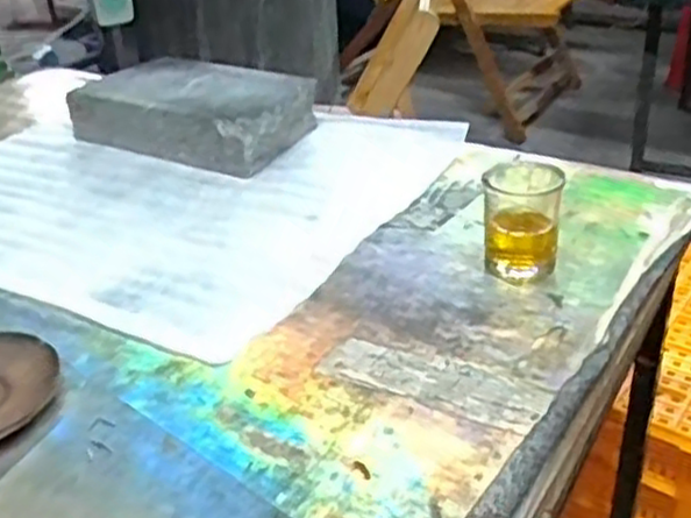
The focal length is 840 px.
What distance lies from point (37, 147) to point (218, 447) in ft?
1.820

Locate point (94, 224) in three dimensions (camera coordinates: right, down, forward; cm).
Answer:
(-22.6, -3.1, 75.9)

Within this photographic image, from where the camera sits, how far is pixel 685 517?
972mm

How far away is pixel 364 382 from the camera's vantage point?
1.814 ft

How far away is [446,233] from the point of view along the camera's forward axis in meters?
0.724

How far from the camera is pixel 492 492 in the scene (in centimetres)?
44.8

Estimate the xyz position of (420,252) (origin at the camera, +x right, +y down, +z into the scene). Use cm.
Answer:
(6.2, -0.6, 68.8)

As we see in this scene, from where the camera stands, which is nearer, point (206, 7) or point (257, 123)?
point (257, 123)

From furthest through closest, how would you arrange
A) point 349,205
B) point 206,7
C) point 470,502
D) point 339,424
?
1. point 206,7
2. point 349,205
3. point 339,424
4. point 470,502

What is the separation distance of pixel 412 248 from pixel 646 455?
0.445 m

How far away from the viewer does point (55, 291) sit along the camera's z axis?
0.669 m

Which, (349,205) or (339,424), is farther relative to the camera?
(349,205)

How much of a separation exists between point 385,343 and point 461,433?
10.3 cm

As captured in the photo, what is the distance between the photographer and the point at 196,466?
0.494 metres

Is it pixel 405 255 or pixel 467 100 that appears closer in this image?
pixel 405 255

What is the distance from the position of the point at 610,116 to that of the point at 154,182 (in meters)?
1.860

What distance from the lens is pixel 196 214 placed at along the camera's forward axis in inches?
30.12

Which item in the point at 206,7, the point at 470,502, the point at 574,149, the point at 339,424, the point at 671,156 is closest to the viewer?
the point at 470,502

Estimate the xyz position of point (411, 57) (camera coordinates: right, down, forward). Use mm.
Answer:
(114, -350, 1452)

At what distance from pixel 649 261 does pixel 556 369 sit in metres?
0.150

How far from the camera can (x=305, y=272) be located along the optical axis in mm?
670

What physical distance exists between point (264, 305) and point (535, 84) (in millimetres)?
2204

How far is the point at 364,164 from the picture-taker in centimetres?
84.3
